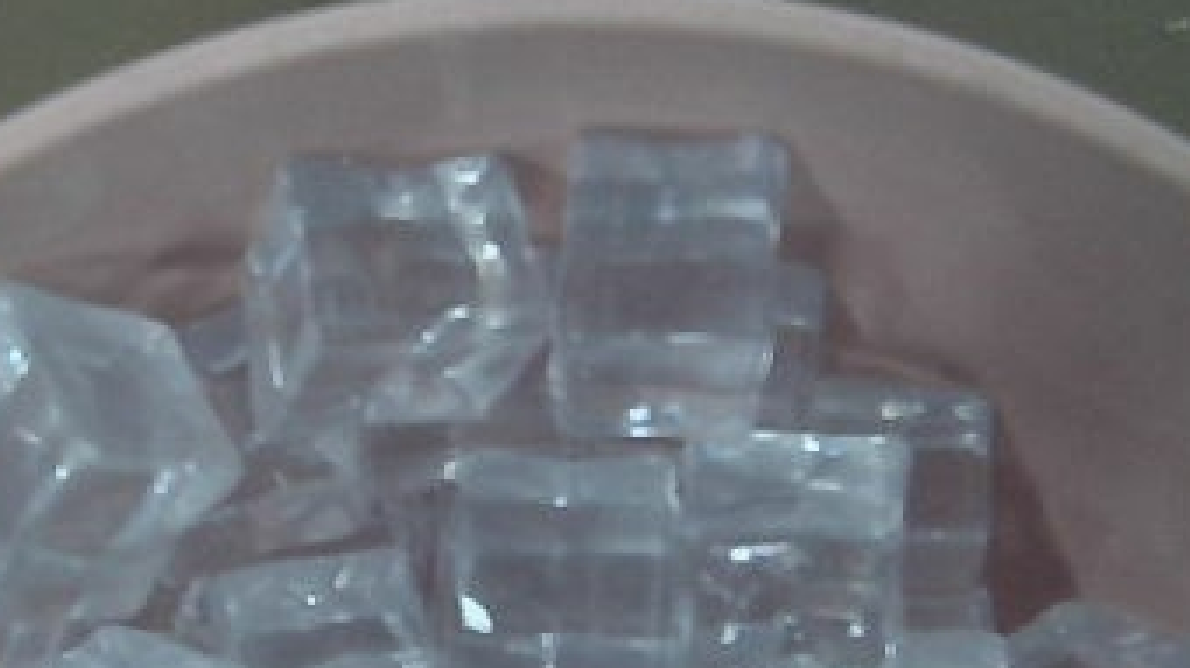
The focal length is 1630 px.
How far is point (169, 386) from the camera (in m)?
0.15
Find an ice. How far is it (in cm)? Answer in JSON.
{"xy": [659, 340], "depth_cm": 15.7}
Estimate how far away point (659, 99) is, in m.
0.14
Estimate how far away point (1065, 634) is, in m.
0.19
